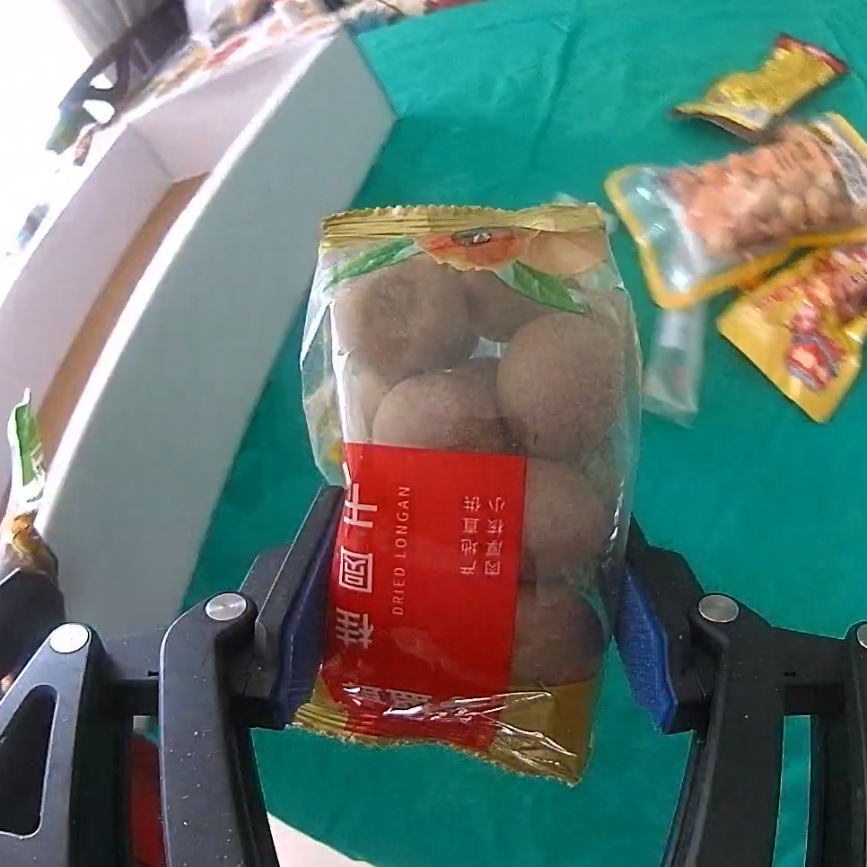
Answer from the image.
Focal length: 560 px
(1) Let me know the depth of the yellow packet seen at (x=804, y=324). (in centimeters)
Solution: 21.0 centimeters from the camera.
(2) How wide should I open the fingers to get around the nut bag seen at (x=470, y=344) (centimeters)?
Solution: My estimate is 5.2 centimeters.
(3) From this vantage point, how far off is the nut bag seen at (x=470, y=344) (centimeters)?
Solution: 10.5 centimeters from the camera.
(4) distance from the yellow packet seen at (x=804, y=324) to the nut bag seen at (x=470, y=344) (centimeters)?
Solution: Around 18.1 centimeters, point to point.
